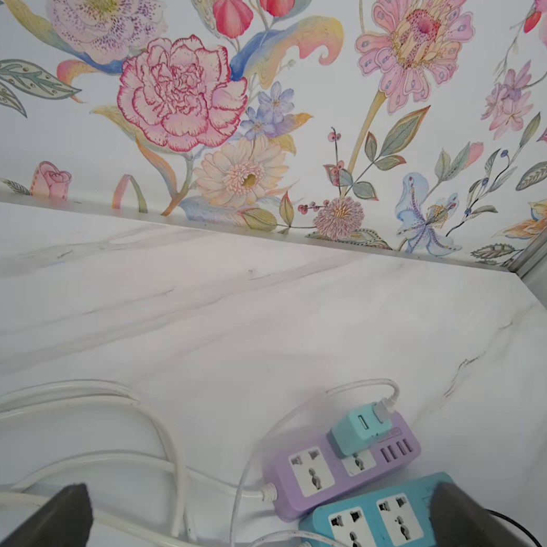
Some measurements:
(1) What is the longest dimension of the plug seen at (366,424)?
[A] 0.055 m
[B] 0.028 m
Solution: A
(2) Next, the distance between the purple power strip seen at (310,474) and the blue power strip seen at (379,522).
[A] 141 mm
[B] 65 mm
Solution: B
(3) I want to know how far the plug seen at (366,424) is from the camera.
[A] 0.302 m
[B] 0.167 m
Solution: A
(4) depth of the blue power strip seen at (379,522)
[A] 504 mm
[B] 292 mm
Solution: B
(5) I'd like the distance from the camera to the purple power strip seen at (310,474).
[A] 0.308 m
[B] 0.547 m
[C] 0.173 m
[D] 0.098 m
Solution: A
